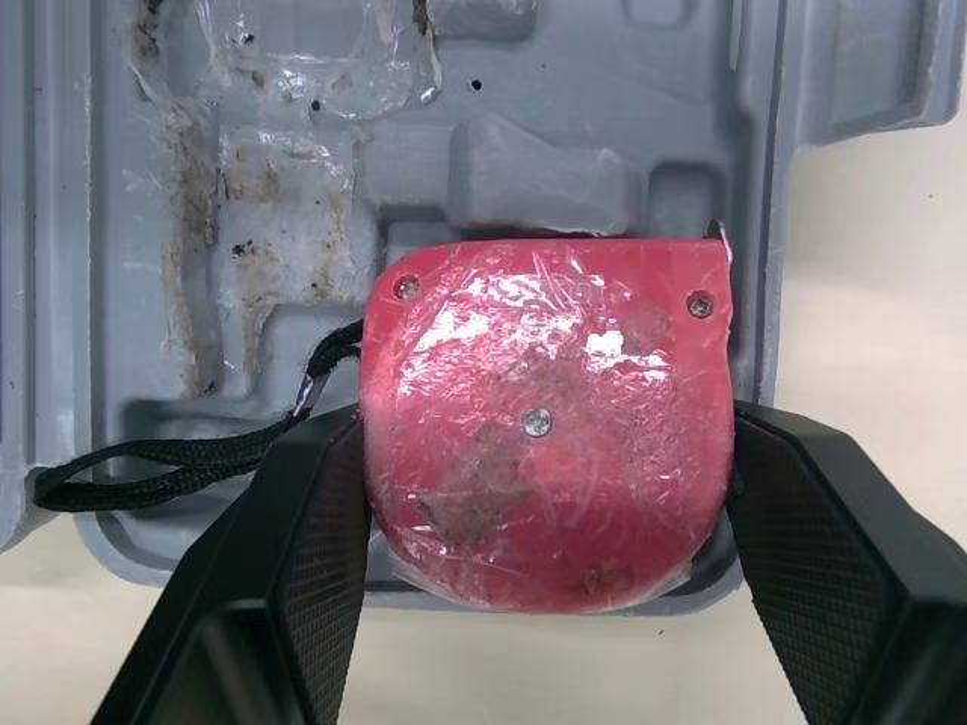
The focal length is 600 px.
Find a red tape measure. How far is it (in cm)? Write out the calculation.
Location: (544, 438)
Opposite edges: (546, 240), (546, 612)
Span in pixels = 612 - 240 = 372 px
Real span ~ 5.6 cm
Depth = focal length * real span / span in pixels = 600 * 5.6 / 372 = 9.0 cm
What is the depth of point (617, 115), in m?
0.108
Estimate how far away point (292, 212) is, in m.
0.110
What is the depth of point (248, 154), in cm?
11.0
